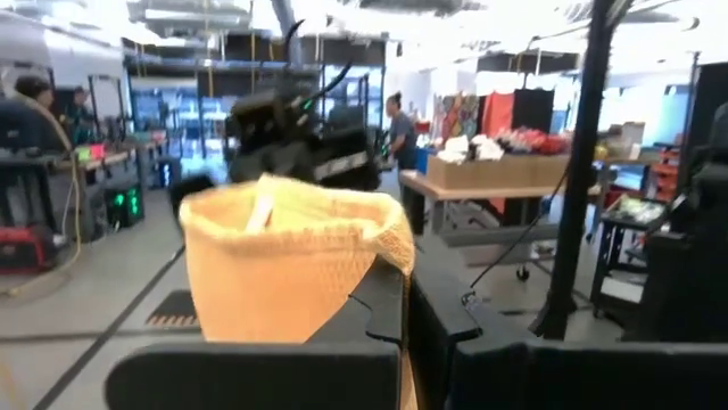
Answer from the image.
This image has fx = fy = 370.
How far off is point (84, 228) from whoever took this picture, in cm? The camera is 421.6 cm from point (84, 228).
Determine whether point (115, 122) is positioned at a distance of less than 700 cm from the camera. Yep
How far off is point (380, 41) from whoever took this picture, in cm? 436.4 cm.
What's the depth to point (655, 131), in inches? 128.1 in or so.
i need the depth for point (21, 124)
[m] Its depth is about 3.583 m.
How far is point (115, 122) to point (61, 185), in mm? 991 mm
